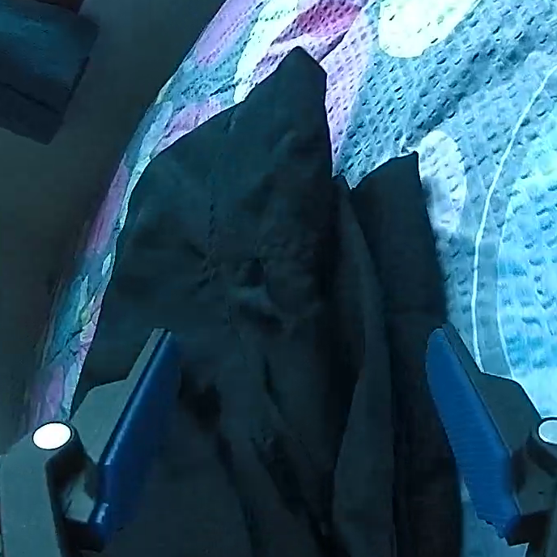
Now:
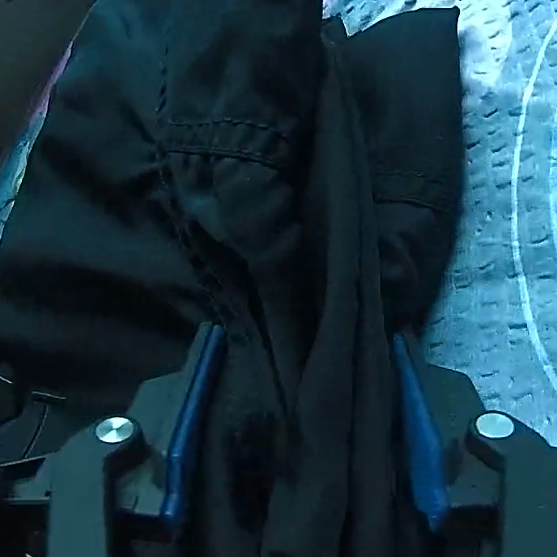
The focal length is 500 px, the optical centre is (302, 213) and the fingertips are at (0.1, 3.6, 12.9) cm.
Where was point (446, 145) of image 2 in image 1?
[426, 273]
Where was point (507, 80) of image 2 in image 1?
[464, 226]
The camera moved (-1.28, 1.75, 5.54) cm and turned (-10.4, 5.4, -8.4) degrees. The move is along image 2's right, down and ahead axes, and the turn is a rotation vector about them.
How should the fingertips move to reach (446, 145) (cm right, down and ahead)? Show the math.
Same point in image 1: (426, 273)
Lens distortion: small
With the camera's turn undone = (426, 273) rotated by (10.4, -5.4, 8.4) degrees = (373, 196)
Shift in x = 373 − 446 = -73 px
Pixels from centre = 373 − 302 = 71 px
Depth = (focal length × move right − pixels from centre × move ahead) ÷ shift = (500 × (-1.28) − 71 × 5.54) ÷ (-73) = (-640 − 393.34) ÷ (-73) = -1033.34 ÷ (-73) = 14.2 cm
Right of the camera ≈ 4.2 cm
Down from the camera ≈ -2.0 cm
From the fingertips = (right, down, depth) − fingertips = (4.2, -2.0, 14.2) − (0.1, 3.6, 12.9) = (4.1, -5.6, 1.3) cm
Would the fingertips close on that exact spot? no
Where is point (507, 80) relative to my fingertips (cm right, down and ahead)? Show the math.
Same point in image 1: (464, 226)
Lens distortion: too large to triangulate
Estimated depth ≈ 13.1 cm
Right of the camera ≈ 5.9 cm
Down from the camera ≈ -3.8 cm
From the fingertips = (right, down, depth) − fingertips = (5.9, -3.8, 13.1) − (0.1, 3.6, 12.9) = (5.8, -7.4, 0.2) cm
Would the fingertips close on that exact spot? no
